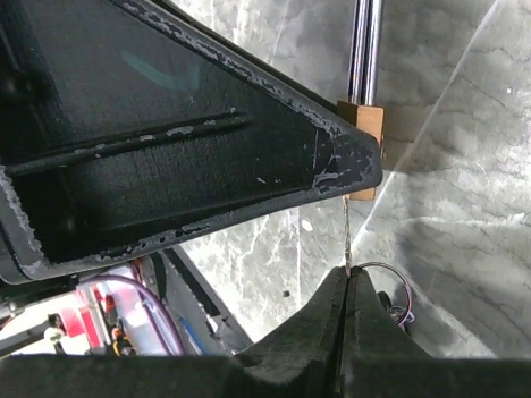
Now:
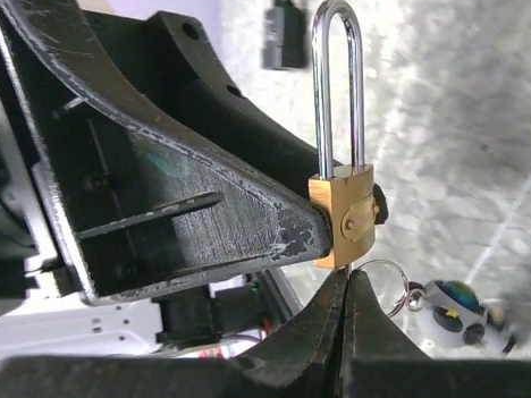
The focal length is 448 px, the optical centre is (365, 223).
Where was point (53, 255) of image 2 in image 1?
out of view
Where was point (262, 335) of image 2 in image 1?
[132, 272]
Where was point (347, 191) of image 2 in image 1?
moved
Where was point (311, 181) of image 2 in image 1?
moved
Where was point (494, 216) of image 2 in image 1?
[418, 94]
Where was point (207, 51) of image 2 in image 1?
out of view
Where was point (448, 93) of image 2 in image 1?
out of view
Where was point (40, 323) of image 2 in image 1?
out of view
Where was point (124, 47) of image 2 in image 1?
out of view
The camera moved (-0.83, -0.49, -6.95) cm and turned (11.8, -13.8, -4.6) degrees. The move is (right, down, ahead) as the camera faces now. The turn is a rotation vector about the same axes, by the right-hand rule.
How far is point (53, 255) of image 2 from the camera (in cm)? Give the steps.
Match in image 1: out of view, so can't triangulate
Estimated depth ≈ 14.5 cm
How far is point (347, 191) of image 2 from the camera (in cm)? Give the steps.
Match in image 1: it moved, so can't triangulate
Estimated depth ≈ 12.7 cm
